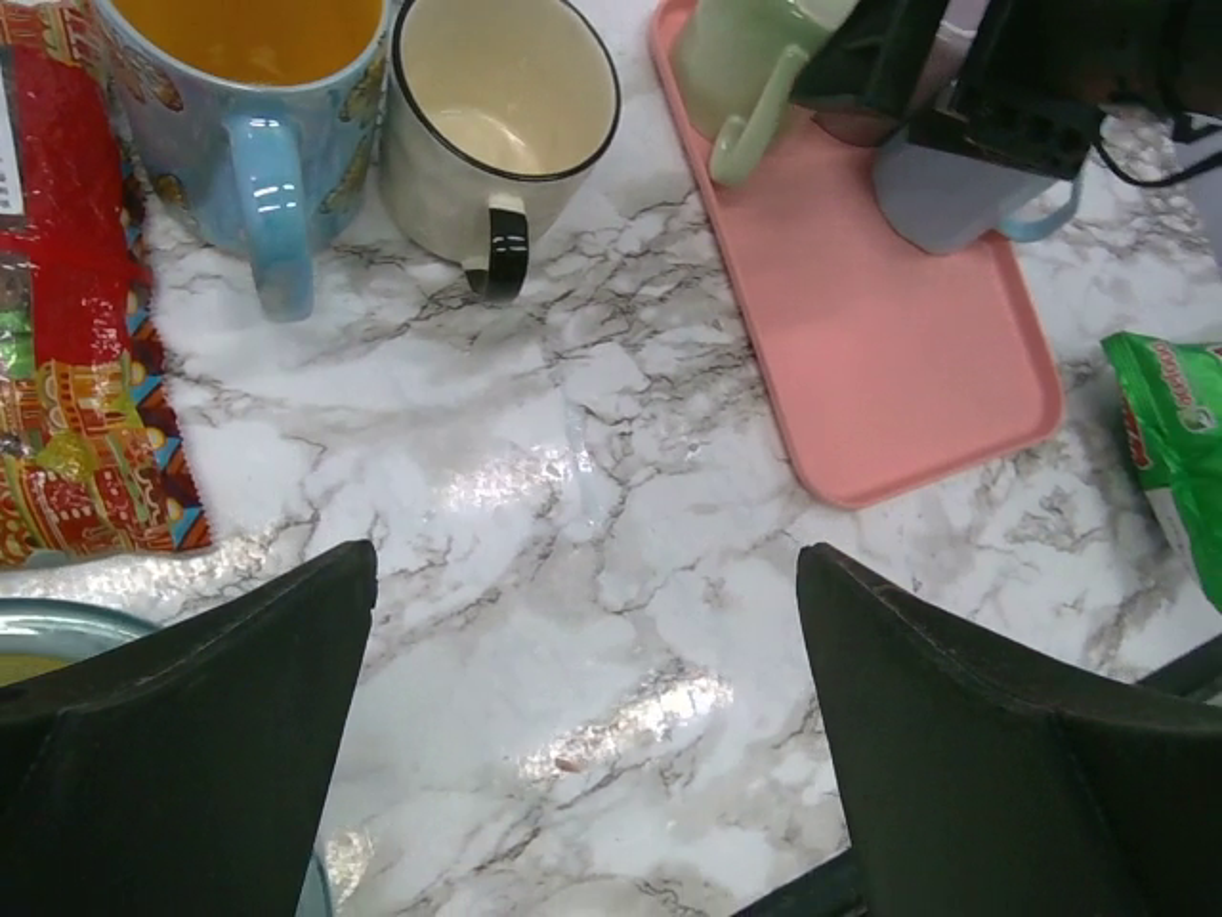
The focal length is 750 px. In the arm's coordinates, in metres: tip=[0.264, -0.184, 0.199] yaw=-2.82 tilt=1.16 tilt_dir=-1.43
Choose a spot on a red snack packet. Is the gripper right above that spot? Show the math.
Red snack packet: pixel (96, 476)
Spot straight below the gripper: (430, 612)
Error right in the image ≈ -0.121 m
Error up in the image ≈ 0.041 m
Image right, in the arm's axes = (cos(yaw), sin(yaw)) = (cos(-2.82), sin(-2.82)) = (-0.949, -0.316)
Image up, in the arm's axes = (-sin(yaw), cos(yaw)) = (0.316, -0.949)
Move = error right · image right + error up · image up = -0.121 · (-0.949, -0.316) + 0.041 · (0.316, -0.949) = (0.128, -0.001) m
New position = tip + move = (0.264, -0.184) + (0.128, -0.001) = (0.392, -0.185) m
Length of the move = √(0.128² + (-0.001)²) = 0.128 m
Lined up (within 0.02 m)? 0.128 ≥ 0.02, so no
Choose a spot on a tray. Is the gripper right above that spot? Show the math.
Tray: pixel (905, 362)
Spot straight below the gripper: (430, 612)
Error right in the image ≈ 0.269 m
Error up in the image ≈ 0.152 m
Image right, in the arm's axes = (cos(yaw), sin(yaw)) = (cos(-2.82), sin(-2.82)) = (-0.949, -0.316)
Image up, in the arm's axes = (-sin(yaw), cos(yaw)) = (0.316, -0.949)
Move = error right · image right + error up · image up = 0.269 · (-0.949, -0.316) + 0.152 · (0.316, -0.949) = (-0.207, -0.229) m
New position = tip + move = (0.264, -0.184) + (-0.207, -0.229) = (0.057, -0.413) m
Length of the move = √((-0.207)² + (-0.229)²) = 0.309 m
Lined up (within 0.02 m)? 0.309 ≥ 0.02, so no
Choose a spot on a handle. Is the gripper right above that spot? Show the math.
Handle: pixel (264, 153)
Spot straight below the gripper: (430, 612)
Error right in the image ≈ -0.075 m
Error up in the image ≈ 0.127 m
Image right, in the arm's axes = (cos(yaw), sin(yaw)) = (cos(-2.82), sin(-2.82)) = (-0.949, -0.316)
Image up, in the arm's axes = (-sin(yaw), cos(yaw)) = (0.316, -0.949)
Move = error right · image right + error up · image up = -0.075 · (-0.949, -0.316) + 0.127 · (0.316, -0.949) = (0.111, -0.097) m
New position = tip + move = (0.264, -0.184) + (0.111, -0.097) = (0.375, -0.281) m
Length of the move = √(0.111² + (-0.097)²) = 0.147 m
Lined up (within 0.02 m)? 0.147 ≥ 0.02, so no
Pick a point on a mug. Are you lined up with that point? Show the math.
Mug: pixel (503, 106)
Spot straight below the gripper: (430, 612)
Error right in the image ≈ 0.014 m
Error up in the image ≈ 0.231 m
Image right, in the arm's axes = (cos(yaw), sin(yaw)) = (cos(-2.82), sin(-2.82)) = (-0.949, -0.316)
Image up, in the arm's axes = (-sin(yaw), cos(yaw)) = (0.316, -0.949)
Move = error right · image right + error up · image up = 0.014 · (-0.949, -0.316) + 0.231 · (0.316, -0.949) = (0.060, -0.224) m
New position = tip + move = (0.264, -0.184) + (0.060, -0.224) = (0.324, -0.408) m
Length of the move = √(0.060² + (-0.224)²) = 0.232 m
Lined up (within 0.02 m)? 0.232 ≥ 0.02, so no
